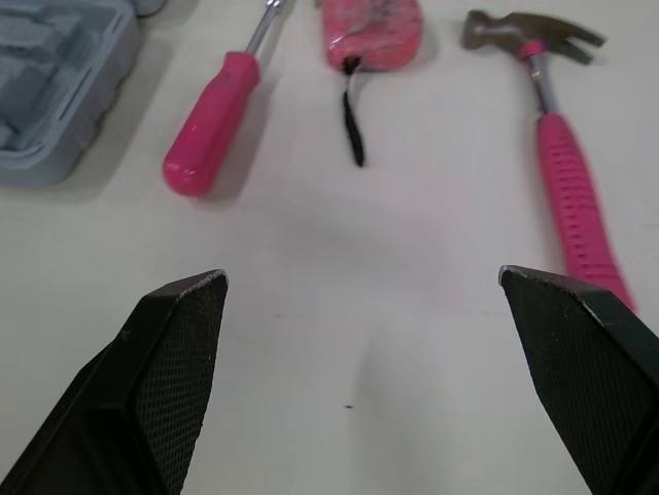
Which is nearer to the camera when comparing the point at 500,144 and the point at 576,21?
the point at 500,144

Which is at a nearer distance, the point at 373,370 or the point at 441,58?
the point at 373,370

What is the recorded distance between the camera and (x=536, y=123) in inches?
7.72

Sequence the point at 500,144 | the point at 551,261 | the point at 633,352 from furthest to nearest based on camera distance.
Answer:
the point at 500,144 > the point at 551,261 > the point at 633,352

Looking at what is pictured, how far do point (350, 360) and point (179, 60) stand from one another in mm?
197

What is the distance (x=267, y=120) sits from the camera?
21.1 centimetres

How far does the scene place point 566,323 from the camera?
7.4 cm

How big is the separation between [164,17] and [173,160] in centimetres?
13.2

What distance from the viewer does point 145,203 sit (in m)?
0.190

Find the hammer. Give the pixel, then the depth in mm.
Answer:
(560, 156), 181 mm

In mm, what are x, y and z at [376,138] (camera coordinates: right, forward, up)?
(23, 206, 56)

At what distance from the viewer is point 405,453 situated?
0.140m

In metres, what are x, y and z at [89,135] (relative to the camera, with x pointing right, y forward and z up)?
(-0.124, 0.204, 0.058)

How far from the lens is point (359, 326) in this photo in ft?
0.529

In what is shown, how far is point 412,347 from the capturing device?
0.513 feet

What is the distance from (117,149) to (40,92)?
0.164ft

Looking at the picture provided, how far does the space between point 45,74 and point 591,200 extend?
0.900 ft

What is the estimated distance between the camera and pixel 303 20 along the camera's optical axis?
0.248 metres
